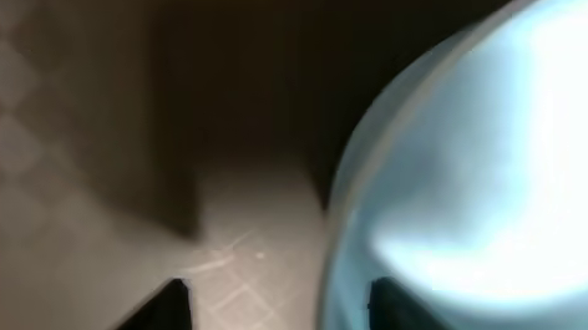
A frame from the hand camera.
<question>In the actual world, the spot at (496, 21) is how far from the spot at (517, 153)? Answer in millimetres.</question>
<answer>about 33 millimetres</answer>
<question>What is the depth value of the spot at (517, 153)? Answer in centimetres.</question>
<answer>about 10.6 centimetres</answer>
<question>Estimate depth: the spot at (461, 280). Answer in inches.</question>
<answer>about 4.5 inches</answer>
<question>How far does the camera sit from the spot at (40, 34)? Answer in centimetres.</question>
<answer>about 9.0 centimetres</answer>
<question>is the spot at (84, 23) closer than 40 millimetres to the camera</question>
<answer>no</answer>
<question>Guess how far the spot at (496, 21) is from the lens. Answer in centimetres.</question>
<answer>about 9.9 centimetres</answer>
